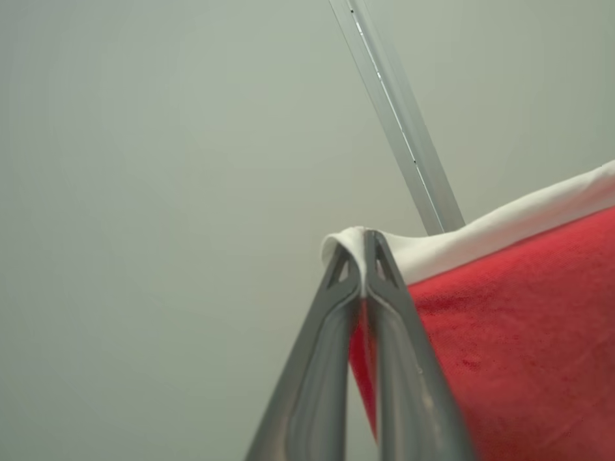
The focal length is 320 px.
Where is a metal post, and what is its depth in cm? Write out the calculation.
Location: (400, 129)
Endpoints: (379, 120), (417, 104)
Span in pixels = √((417 − 379)² + (120 − 104)²) = 41 px
Real span ≈ 7.4 cm
Depth = focal length × real span / span in pixels = 320 × 7.4 / 41 = 57.8 cm
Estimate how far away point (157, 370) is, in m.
0.43
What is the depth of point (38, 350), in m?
0.40
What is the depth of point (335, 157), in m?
0.51
